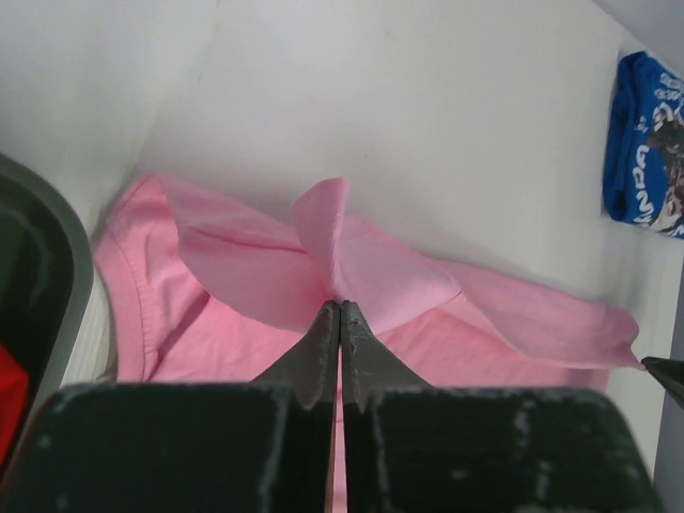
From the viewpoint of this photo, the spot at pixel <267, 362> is 12.5 inches away.
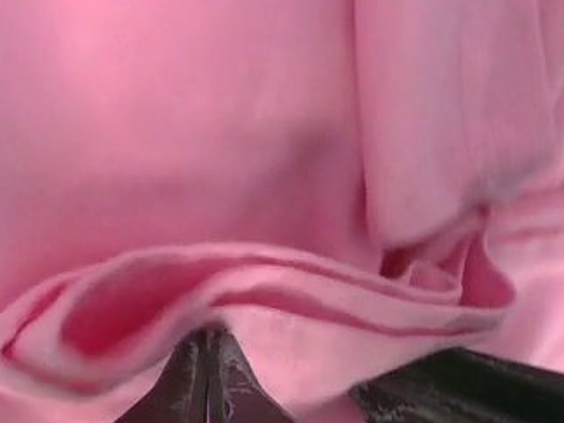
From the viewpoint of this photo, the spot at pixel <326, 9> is 5.4 inches away.
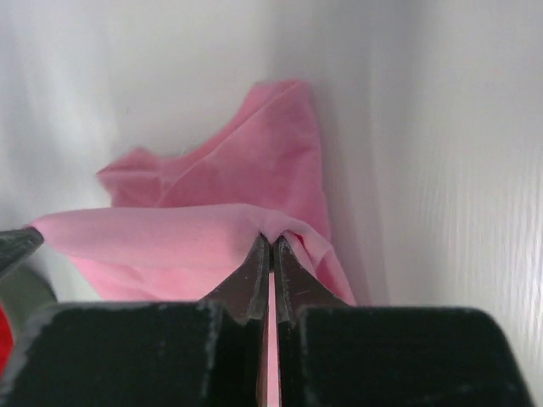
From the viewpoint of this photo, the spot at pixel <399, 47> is 7.4 inches away.
